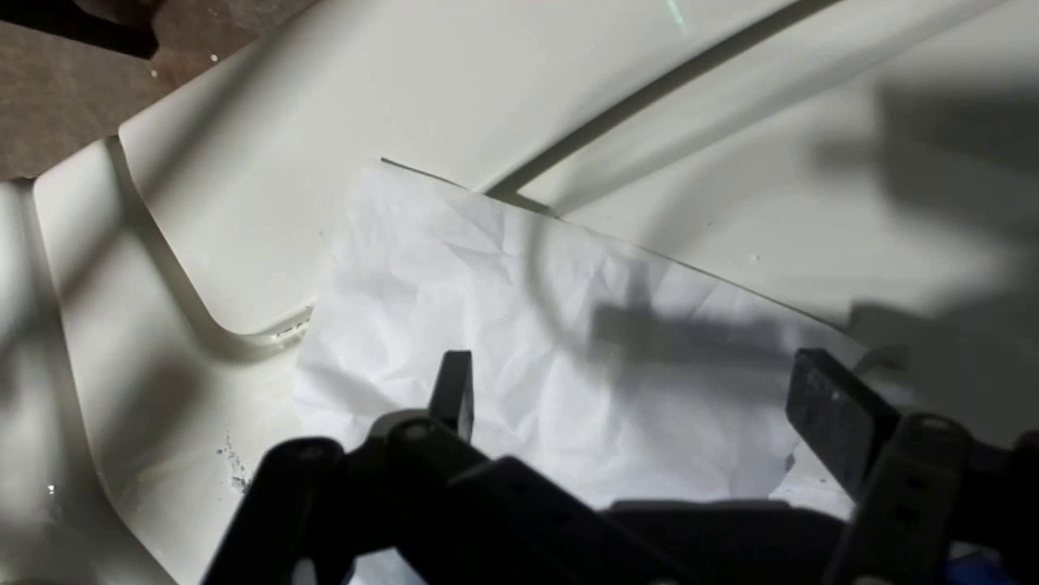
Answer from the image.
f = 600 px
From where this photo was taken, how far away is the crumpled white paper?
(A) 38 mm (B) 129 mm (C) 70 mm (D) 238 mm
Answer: D
